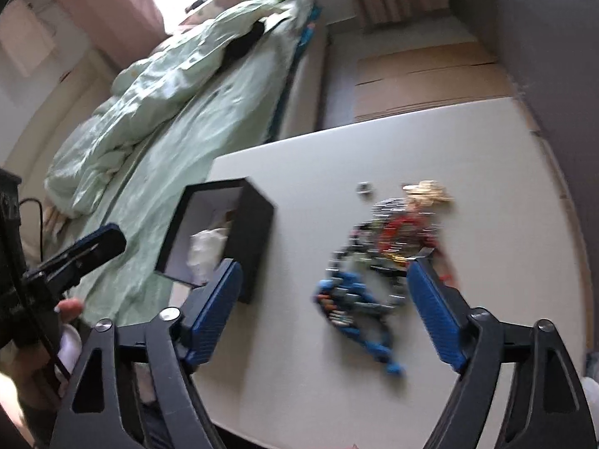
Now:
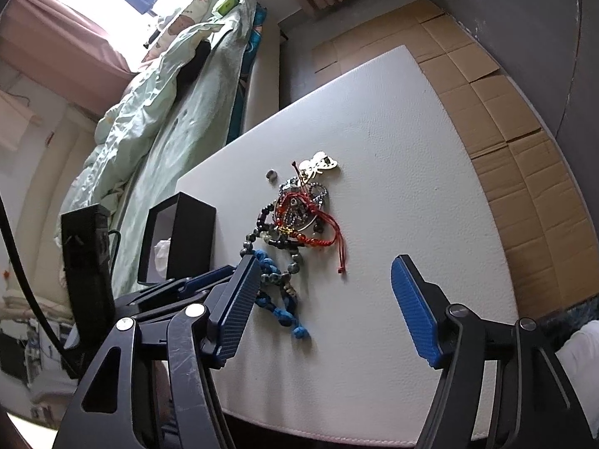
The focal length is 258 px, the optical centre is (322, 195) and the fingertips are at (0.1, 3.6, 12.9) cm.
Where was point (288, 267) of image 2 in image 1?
[391, 298]
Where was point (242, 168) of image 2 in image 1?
[319, 169]
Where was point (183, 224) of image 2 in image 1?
[245, 218]
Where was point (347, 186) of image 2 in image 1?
[460, 222]
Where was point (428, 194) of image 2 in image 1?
[537, 247]
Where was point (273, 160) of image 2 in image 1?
[363, 172]
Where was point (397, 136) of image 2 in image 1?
[511, 185]
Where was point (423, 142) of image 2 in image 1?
[534, 197]
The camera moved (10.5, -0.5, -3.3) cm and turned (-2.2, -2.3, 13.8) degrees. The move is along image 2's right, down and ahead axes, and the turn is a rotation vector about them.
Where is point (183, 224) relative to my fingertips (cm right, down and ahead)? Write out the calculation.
Same point in image 1: (245, 218)
Lens distortion: too large to triangulate
Depth by eye ~ 27.3 cm
Right of the camera ~ -16.5 cm
Down from the camera ~ 3.4 cm
Offset = (right, down, depth) - fingertips = (-16.5, 3.4, 27.3) - (0.1, 3.6, 12.9) = (-16.6, -0.2, 14.4) cm
Between the fingers? no
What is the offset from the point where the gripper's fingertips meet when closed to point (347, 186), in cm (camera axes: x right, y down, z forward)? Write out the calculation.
Same point in image 1: (460, 222)
Lens distortion: too large to triangulate
Depth by eye ~ 22.3 cm
Right of the camera = (x - centre x) * depth / focal length = (347 - 322) * 22.3 / 258 = 2.2 cm
Down from the camera = (y - centre y) * depth / focal length = (186 - 195) * 22.3 / 258 = -0.8 cm
Offset = (right, down, depth) - fingertips = (2.2, -0.8, 22.3) - (0.1, 3.6, 12.9) = (2.1, -4.4, 9.4) cm
Between the fingers? no
